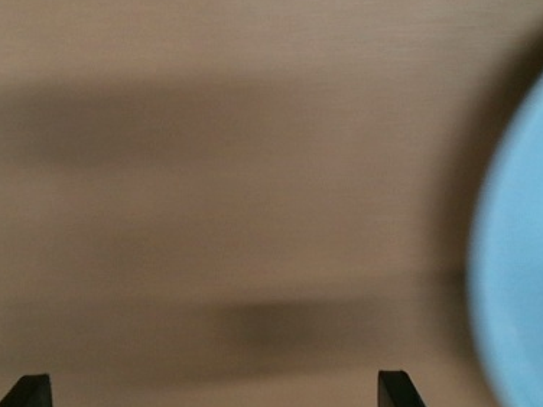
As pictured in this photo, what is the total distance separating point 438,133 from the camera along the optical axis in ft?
0.62

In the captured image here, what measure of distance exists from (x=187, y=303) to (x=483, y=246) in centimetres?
10.4

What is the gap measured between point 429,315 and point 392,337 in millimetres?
16

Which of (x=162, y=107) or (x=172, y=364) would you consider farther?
(x=172, y=364)

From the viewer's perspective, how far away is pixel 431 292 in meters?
0.20

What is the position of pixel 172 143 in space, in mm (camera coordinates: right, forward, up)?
(-34, 191, 21)

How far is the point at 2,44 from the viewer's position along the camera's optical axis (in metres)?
0.18

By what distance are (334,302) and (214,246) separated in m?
0.05

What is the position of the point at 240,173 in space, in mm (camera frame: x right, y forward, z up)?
(-11, 194, 10)

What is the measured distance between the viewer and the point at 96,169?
7.60 inches

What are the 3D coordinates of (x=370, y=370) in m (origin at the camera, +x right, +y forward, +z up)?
(0.037, 0.213, -0.062)

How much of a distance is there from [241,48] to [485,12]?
80mm

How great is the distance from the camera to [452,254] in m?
0.20

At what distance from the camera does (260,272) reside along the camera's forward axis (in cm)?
20.3

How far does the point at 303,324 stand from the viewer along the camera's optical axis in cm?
20.9

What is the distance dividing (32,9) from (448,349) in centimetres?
19.0

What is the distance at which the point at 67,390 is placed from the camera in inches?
8.49

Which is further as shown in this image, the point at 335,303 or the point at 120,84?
the point at 335,303

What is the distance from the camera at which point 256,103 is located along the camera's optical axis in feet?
0.62

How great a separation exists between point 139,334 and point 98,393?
0.03 meters
